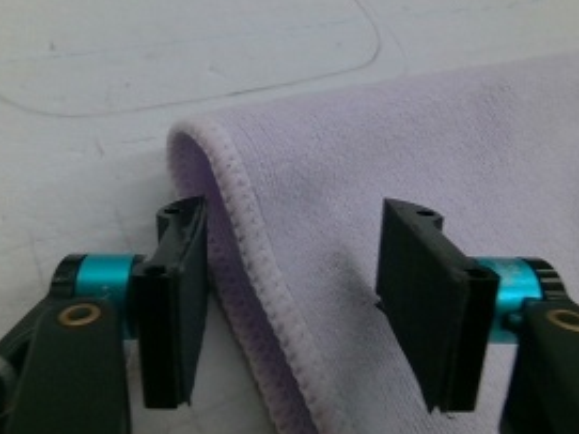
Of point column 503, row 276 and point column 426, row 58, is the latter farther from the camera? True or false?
true
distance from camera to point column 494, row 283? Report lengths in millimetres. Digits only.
71
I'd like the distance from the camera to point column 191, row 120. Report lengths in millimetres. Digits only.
91
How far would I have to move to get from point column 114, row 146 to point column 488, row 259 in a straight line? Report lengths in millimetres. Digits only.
91
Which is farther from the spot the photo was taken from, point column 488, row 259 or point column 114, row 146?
point column 114, row 146
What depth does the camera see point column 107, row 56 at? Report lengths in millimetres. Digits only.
133
